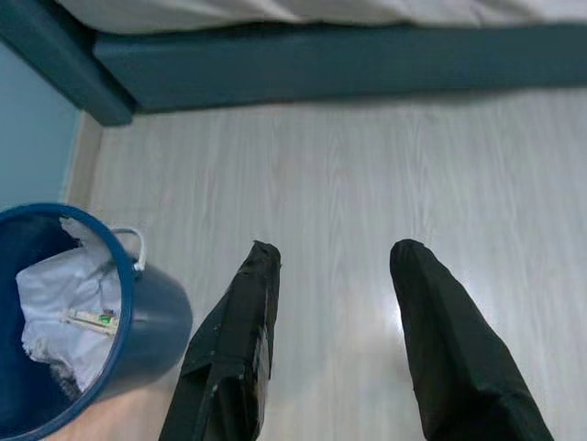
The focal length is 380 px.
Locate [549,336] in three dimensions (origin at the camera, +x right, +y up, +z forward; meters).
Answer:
(0.467, -0.216, 0.683)

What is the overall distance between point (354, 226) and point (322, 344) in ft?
0.796

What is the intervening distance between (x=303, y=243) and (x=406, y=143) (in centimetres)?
31.9

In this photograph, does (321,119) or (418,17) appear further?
(321,119)

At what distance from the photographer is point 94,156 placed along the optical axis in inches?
32.62

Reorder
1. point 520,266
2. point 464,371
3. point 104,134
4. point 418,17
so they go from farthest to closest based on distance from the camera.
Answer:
point 104,134, point 520,266, point 418,17, point 464,371

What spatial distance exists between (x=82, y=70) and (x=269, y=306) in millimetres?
785

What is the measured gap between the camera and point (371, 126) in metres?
0.839

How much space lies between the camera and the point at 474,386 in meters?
0.062

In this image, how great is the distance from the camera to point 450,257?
0.755 metres

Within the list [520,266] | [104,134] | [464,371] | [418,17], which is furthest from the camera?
[104,134]

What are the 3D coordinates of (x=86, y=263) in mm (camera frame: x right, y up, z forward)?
(-301, -63, 536)

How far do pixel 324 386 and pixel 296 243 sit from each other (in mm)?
279

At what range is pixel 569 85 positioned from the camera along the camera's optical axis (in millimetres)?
824

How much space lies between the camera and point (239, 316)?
0.074 meters

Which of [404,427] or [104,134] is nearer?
[404,427]

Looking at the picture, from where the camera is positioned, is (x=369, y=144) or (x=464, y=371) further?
(x=369, y=144)

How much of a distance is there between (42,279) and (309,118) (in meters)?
0.598

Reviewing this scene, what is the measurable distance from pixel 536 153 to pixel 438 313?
87.5 centimetres

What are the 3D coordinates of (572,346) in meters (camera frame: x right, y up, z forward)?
(0.499, -0.230, 0.671)

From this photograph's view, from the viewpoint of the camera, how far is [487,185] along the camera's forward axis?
0.784 metres

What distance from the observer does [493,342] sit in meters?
0.068

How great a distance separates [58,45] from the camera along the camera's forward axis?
0.630 m
